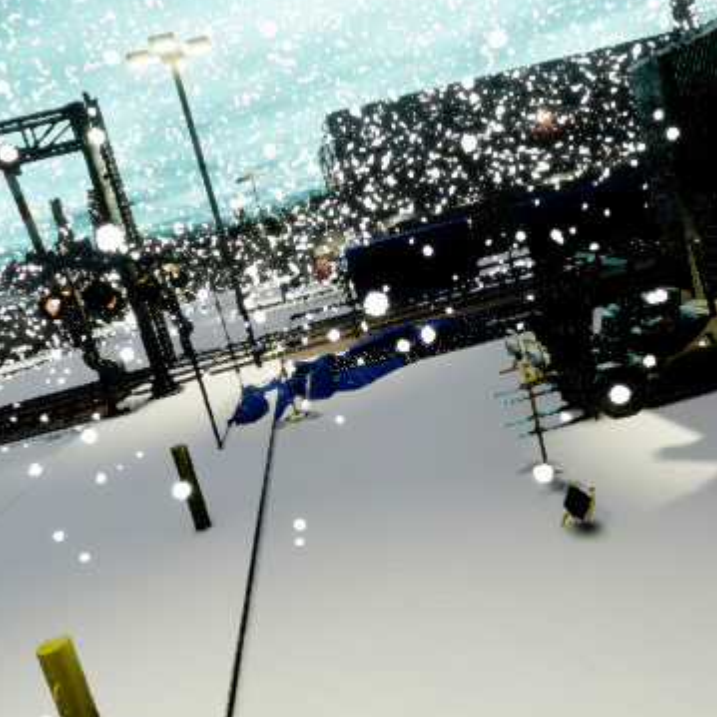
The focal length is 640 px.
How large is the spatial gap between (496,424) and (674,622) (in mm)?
5415

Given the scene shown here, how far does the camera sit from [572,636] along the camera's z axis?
4907 mm

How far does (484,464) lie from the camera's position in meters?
8.64

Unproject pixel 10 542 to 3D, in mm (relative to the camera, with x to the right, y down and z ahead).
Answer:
(-5371, 2849, 10057)

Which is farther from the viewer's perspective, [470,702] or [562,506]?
[562,506]

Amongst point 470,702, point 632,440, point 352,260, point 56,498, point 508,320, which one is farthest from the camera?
point 352,260

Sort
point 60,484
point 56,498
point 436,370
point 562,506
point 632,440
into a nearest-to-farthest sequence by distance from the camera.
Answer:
point 562,506
point 632,440
point 56,498
point 60,484
point 436,370

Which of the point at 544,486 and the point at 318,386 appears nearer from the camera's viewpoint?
the point at 544,486

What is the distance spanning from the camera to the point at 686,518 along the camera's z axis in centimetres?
610

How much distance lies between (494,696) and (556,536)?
2200 mm

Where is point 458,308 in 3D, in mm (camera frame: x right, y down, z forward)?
(3468, -1715, 21913)

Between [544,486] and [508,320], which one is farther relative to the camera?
[508,320]

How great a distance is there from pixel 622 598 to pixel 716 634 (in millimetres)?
769

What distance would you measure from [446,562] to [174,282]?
2494 centimetres

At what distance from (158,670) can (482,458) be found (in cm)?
492

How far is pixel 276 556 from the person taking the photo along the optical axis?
298 inches

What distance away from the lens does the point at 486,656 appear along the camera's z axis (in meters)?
4.94

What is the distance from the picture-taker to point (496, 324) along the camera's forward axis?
17.4m

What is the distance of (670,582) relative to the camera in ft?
17.1

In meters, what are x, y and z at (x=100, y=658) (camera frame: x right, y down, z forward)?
(-2.41, 2.81, 6.08)

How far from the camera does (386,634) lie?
555cm

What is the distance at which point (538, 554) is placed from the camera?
20.2 ft

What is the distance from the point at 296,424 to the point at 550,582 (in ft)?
26.7
